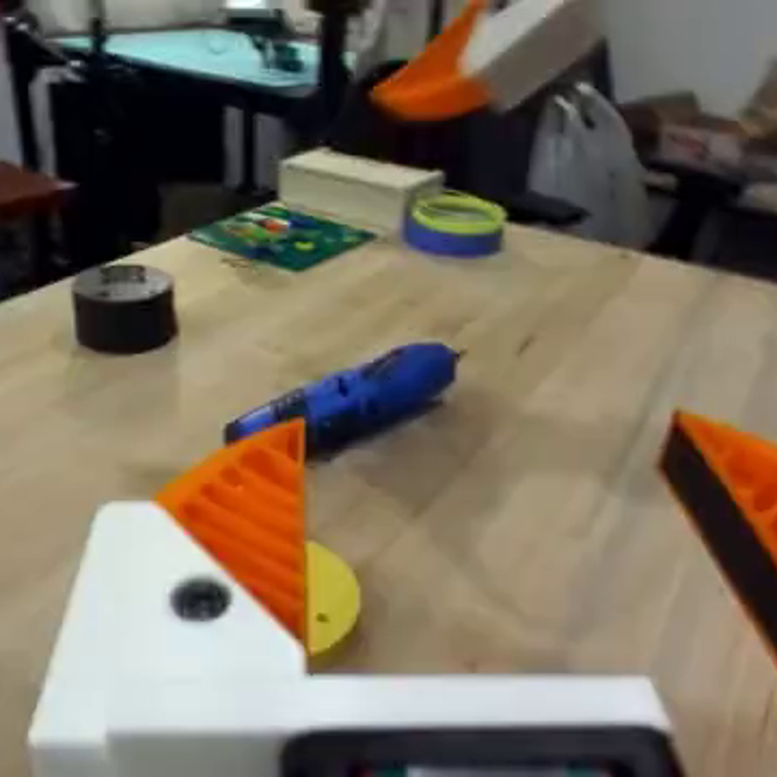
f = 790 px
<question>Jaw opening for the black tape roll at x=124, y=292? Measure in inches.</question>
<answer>That'd be about 3.1 inches.</answer>
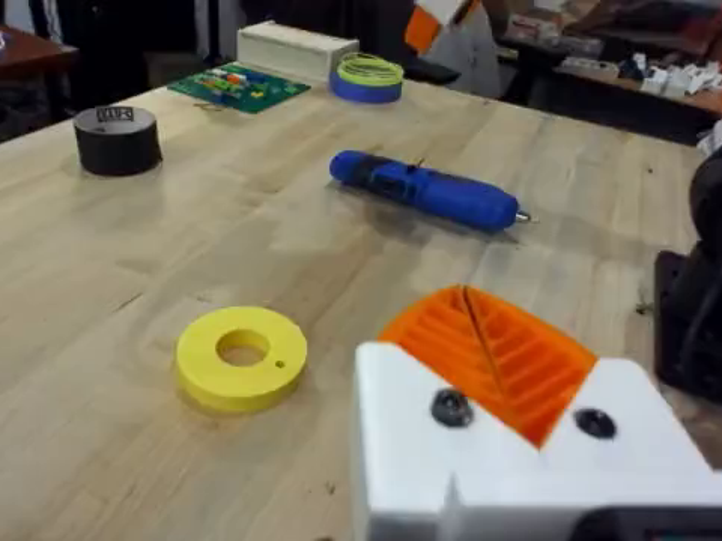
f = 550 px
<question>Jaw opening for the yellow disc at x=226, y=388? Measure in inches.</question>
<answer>That'd be about 3.3 inches.</answer>
